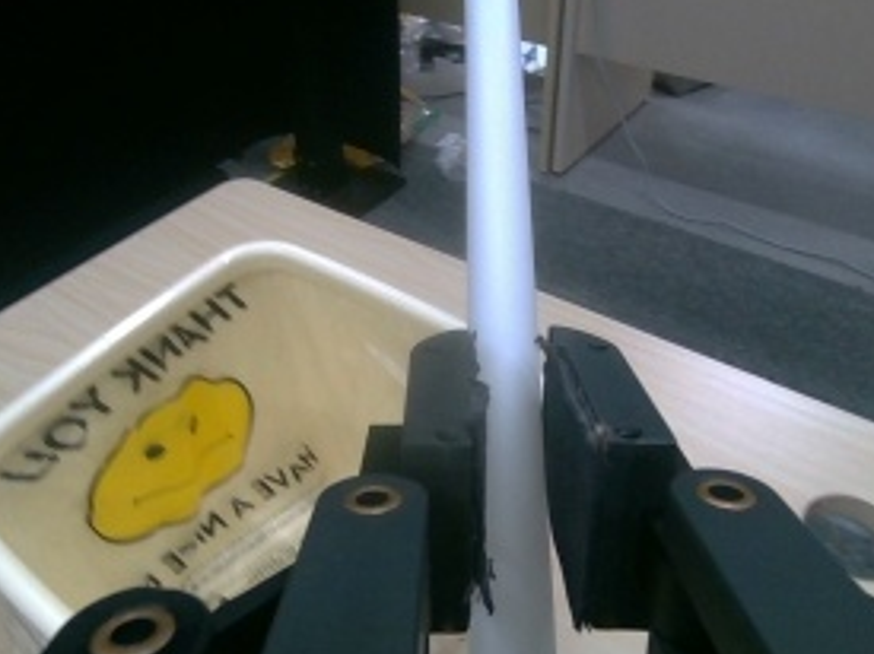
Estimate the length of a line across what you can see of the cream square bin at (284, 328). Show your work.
Actual size ≈ 15.8 cm
Edge pixels: (4, 592), (399, 297)
Apparent size = √((399 − 4)² + (592 − 297)²) = 493 px
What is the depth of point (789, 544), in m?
0.061
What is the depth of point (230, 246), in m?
0.555
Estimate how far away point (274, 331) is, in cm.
31.8
